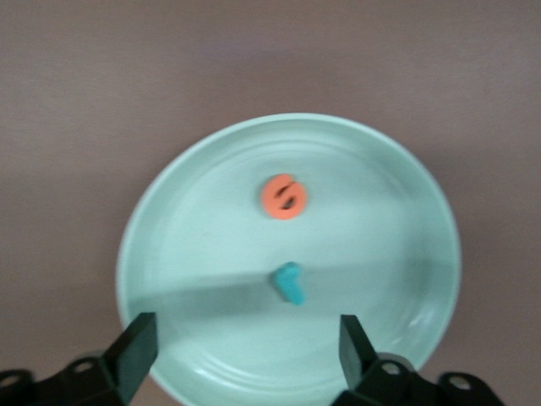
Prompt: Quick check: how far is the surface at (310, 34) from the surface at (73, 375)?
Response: 19.2cm

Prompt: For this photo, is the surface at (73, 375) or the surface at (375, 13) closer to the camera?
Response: the surface at (73, 375)

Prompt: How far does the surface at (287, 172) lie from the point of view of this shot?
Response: 19.4cm

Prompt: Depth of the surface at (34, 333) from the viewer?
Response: 20.9cm

